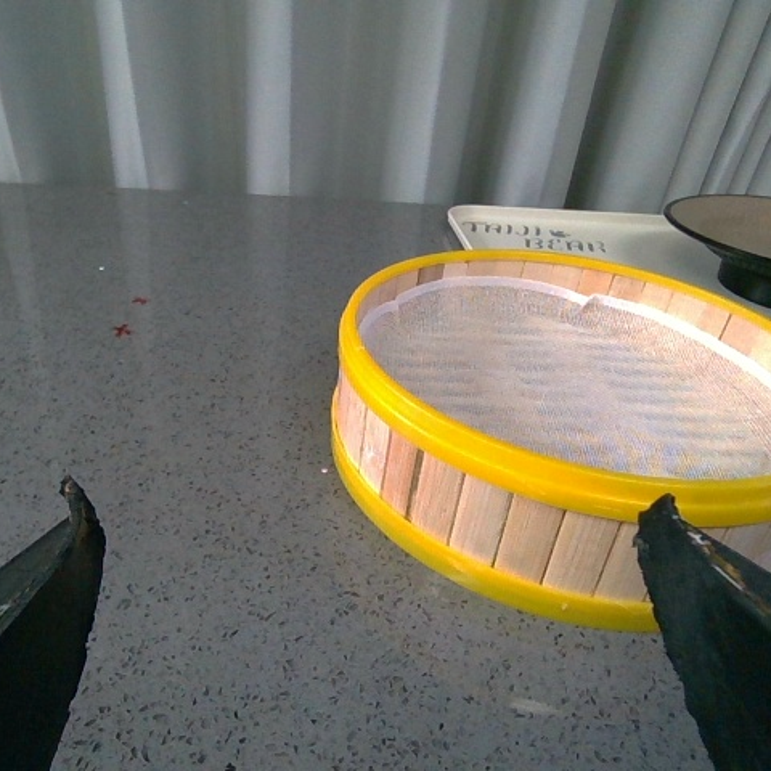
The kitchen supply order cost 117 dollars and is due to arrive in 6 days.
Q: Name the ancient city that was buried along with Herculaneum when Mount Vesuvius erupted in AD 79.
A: The city was Pompeii.
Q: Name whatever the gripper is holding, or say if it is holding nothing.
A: It's holding nothing.
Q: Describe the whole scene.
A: A round wooden container with yellow rims and a mesh lining sits on a speckled grey surface. Behind it are a pale tray with lettering and a dark, wide-rimmed dish, with a light grey curtain in the background. Two dark gripper fingers show at the lower edges, and small red marks are on the surface at the left.
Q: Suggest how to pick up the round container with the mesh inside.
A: Grip its rim and keep it level.
Q: How much reach is still needed along the approach axis to get level with the basket near <567, 545>? Give it in cm. Return JSON.
A: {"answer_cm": 8.5}
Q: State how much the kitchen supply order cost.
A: The kitchen supply order cost 117 dollars.
Q: lateral offset of the basket near <567, 545> from the gripper fingers? Give it in cm. Return JSON. Positive means right.
A: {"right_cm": 8.0}
